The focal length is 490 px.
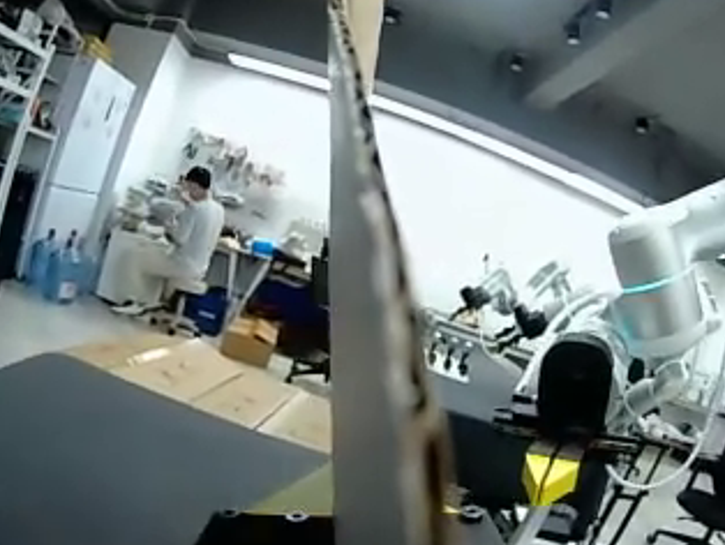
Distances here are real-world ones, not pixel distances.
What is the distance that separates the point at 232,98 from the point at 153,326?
2689mm

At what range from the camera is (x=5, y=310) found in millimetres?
2566

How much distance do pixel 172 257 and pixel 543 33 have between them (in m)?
3.60

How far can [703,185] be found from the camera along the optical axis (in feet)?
14.92

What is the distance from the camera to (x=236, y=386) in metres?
1.54

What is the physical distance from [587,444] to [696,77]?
4166mm

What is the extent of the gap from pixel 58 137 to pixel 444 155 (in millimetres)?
3768

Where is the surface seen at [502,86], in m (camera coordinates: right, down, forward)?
(1.383, -1.845, 4.451)

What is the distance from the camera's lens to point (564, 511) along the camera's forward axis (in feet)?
5.15

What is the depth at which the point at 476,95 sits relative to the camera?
4449mm

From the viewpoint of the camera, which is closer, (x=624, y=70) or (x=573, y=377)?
(x=573, y=377)

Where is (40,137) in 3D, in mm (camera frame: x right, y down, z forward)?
(-2531, -1096, 3145)

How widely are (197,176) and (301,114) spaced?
1.73 meters

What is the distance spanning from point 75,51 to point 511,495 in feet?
13.72

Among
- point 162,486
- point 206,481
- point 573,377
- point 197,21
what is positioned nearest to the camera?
point 573,377

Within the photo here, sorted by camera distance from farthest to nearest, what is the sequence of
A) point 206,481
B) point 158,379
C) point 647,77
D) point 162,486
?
point 647,77, point 158,379, point 206,481, point 162,486

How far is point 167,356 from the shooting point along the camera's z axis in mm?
1429

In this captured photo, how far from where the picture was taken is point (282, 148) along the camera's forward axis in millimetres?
4950

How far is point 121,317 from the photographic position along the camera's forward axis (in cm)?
348.2

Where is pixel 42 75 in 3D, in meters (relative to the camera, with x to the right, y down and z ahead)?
(-2.277, -1.446, 2.746)

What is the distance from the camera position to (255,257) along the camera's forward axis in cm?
446.1

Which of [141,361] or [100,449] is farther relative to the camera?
[141,361]

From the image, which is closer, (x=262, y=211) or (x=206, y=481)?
(x=206, y=481)
